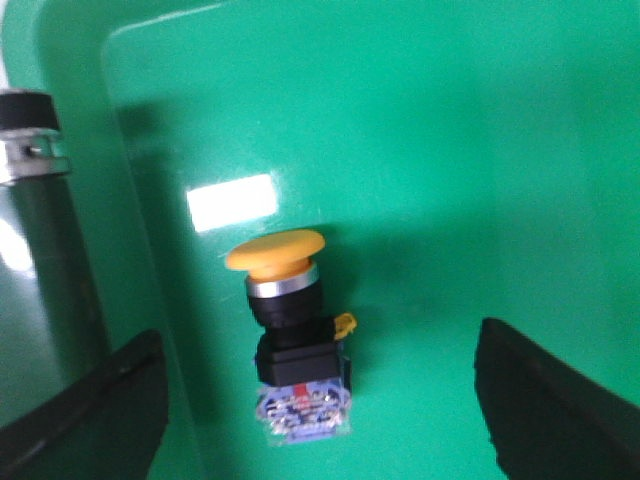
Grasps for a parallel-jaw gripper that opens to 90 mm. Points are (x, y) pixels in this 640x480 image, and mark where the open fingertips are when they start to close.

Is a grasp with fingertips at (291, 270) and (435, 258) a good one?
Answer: No

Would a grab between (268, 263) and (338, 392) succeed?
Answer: No

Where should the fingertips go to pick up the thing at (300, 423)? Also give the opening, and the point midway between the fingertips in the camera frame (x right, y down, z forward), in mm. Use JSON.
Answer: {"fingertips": [[230, 340], [377, 315]], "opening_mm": 62, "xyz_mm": [-5, 41, 204]}

